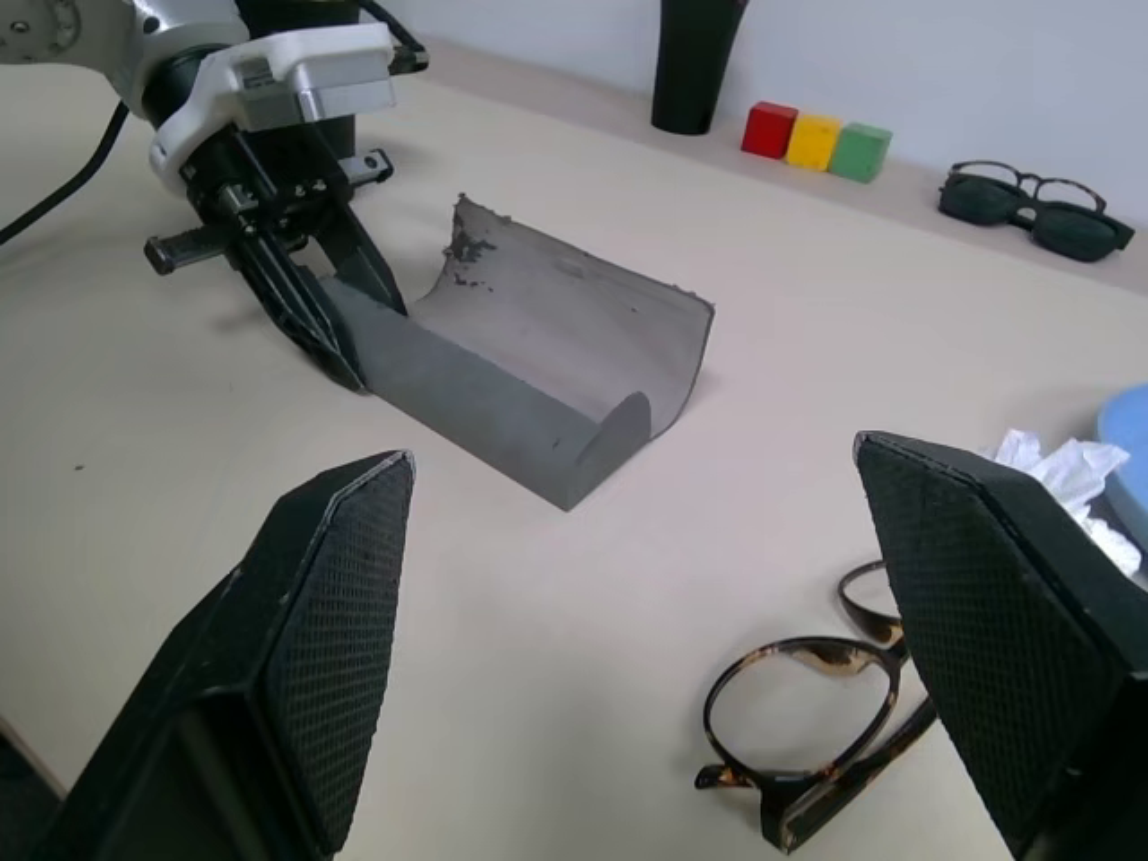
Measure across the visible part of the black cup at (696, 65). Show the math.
Real size ≈ 6.2 cm
Edges: (658, 62), (725, 68)
Apparent size = √((725 − 658)² + (68 − 62)²) = 67 px
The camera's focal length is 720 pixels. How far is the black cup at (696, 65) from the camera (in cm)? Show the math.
Depth = focal length × real size / apparent size = 720 × 6.2 / 67 = 66.6 cm
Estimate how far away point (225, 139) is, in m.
0.284
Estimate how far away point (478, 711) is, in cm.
19.2
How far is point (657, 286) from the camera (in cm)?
29.4
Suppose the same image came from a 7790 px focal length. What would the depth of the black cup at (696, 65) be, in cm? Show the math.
Depth = focal length × real size / apparent size = 7790 × 6.2 / 67 = 720.9 cm
